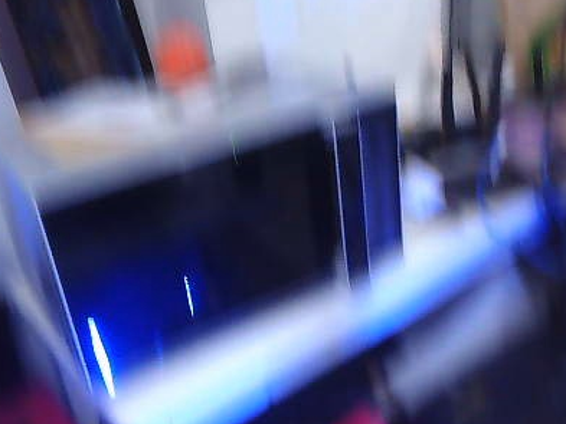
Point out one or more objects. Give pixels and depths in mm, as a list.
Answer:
- microwave (219, 226): 719 mm

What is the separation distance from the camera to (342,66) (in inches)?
52.28

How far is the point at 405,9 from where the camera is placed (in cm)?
139.5

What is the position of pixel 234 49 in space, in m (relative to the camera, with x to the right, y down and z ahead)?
(-0.087, -0.288, 1.153)

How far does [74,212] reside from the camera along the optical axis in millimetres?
613

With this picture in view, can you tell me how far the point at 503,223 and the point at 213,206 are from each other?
0.476 metres

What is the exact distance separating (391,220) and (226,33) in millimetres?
495

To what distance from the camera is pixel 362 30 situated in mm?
1336

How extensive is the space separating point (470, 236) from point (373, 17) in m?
0.597

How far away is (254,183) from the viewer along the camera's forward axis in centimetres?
73.0

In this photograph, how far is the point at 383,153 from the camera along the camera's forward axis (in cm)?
80.1

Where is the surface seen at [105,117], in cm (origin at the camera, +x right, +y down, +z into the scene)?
(-23.0, -12.3, 83.5)

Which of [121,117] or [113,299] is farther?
[121,117]

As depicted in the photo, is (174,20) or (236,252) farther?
(174,20)

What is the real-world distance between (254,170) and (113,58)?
1.657 feet

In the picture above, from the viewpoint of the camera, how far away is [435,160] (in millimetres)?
1110

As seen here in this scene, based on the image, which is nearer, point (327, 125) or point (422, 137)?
point (327, 125)

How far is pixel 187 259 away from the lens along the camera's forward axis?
70.2 cm
